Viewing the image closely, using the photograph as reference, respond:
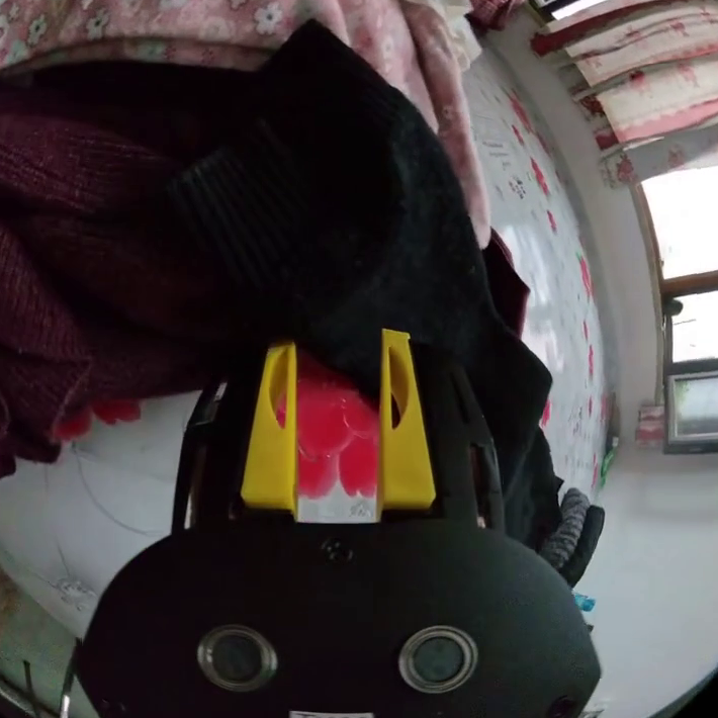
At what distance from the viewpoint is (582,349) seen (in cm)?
80.4

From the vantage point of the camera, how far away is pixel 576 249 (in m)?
0.903

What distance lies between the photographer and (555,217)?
0.738 metres

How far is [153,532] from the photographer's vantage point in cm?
14.0

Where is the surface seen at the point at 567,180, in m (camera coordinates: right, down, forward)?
(1.081, -0.866, 1.027)

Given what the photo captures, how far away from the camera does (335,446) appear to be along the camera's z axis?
0.741 ft

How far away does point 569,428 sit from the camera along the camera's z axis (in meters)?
0.679

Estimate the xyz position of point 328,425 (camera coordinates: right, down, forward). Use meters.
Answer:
(-0.024, 0.053, 0.222)

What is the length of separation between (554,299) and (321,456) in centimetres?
69.1

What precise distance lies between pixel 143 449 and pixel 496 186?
2.132 feet

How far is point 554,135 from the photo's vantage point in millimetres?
937

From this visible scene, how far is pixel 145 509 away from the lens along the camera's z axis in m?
0.140

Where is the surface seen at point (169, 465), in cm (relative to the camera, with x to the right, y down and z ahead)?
(-12.1, 7.2, 15.3)

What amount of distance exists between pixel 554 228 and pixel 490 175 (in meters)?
0.439

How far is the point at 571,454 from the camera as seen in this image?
71.6cm
